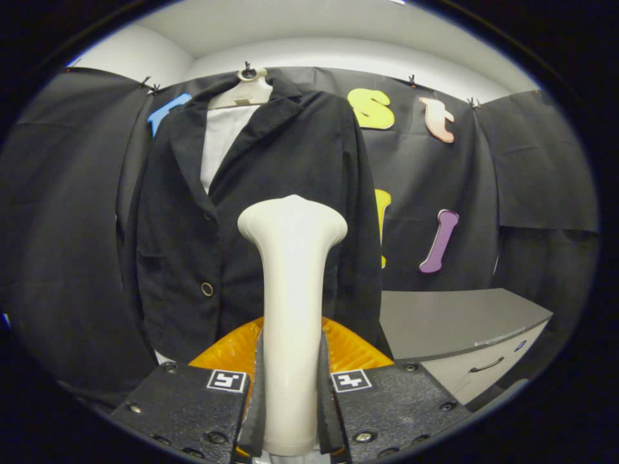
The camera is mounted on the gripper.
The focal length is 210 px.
please estimate depth for the point at (307, 82)
Use metres. Leave out the unit.
=> 0.673
Looking at this photo, what's the depth of the black jacket seen at (263, 193), in metres? Leave out the unit.
=> 0.282
depth of the point at (430, 220)
Use metres. Leave out the unit.
=> 0.726
Report the depth difference of the grey counter seen at (456, 319) with respect to the point at (161, 273). Use metres. Leave out the unit.
=> 0.043
What's the length of the vector from the black jacket seen at (263, 193) to the cream garment steamer seen at (291, 270), in metres? Leave out the unit.
=> 0.194
